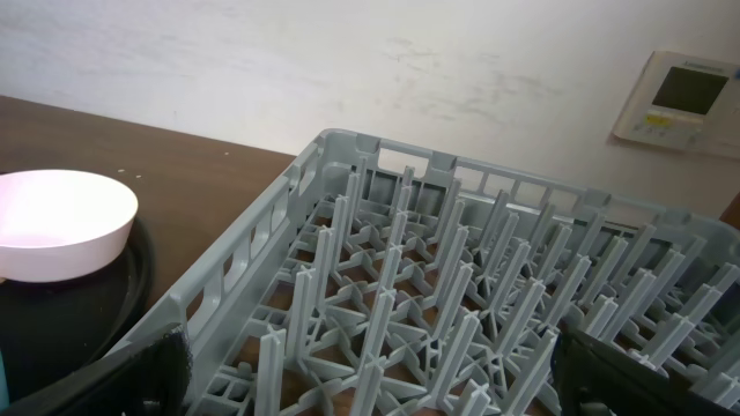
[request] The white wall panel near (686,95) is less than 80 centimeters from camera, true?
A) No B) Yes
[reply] B
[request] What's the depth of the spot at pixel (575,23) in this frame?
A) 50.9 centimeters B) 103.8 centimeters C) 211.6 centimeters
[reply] A
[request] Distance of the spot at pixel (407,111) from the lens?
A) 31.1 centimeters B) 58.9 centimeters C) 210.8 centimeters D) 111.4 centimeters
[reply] B
